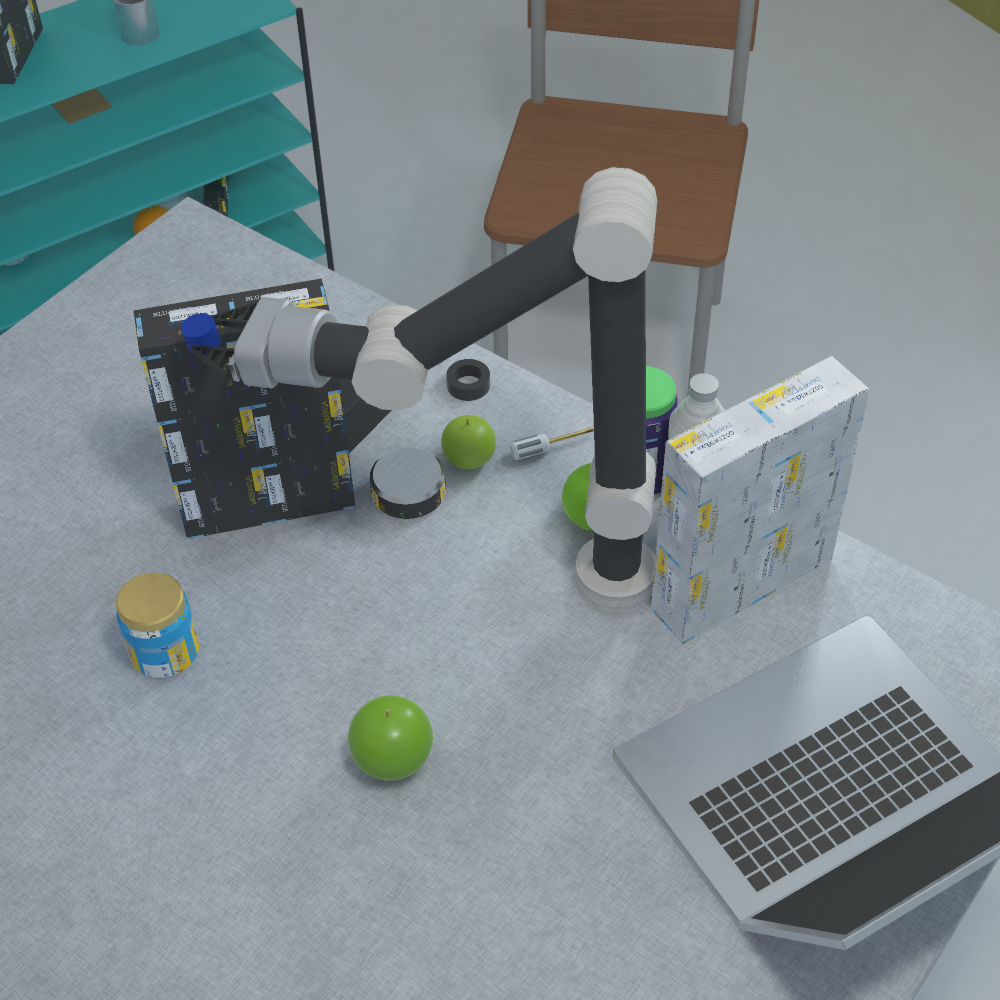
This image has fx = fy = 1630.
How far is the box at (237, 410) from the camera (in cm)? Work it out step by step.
Physical size: about 19.0 cm
Endpoints: (158, 425), (340, 393)
Apparent size = sqrt((340 - 158)^2 + (425 - 393)^2) = 185 px
Distance from the camera = focal length * physical size / apparent size = 1630 * 19.0 / 185 = 167.4 cm
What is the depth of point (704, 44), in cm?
299.4
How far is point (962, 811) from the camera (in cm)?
151.8
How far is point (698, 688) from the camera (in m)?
1.687
